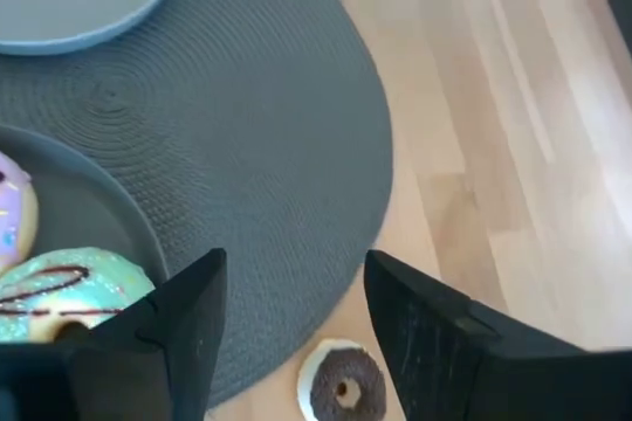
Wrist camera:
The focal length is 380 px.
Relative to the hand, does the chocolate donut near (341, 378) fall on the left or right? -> right
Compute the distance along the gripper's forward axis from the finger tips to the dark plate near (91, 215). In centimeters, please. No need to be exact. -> around 9 cm
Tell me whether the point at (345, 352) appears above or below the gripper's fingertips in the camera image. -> below
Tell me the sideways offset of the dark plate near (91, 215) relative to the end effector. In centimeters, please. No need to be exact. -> 10 cm to the left
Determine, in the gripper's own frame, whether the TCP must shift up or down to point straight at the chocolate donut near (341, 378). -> down
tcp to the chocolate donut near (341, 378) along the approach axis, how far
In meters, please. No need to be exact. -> around 0.06 m
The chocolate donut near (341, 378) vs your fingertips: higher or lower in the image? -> lower
